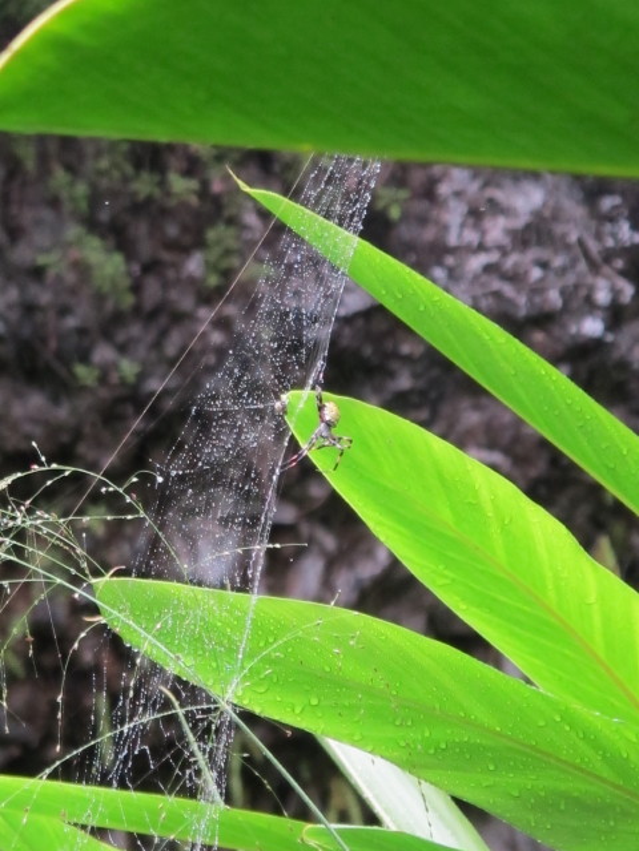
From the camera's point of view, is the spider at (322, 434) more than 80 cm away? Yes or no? No.
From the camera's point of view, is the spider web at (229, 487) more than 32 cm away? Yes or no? Yes.
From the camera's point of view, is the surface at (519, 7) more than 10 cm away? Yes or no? Yes.
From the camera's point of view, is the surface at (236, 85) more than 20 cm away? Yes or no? Yes.
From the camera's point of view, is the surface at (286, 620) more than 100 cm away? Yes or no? No.
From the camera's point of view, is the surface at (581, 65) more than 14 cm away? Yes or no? Yes.
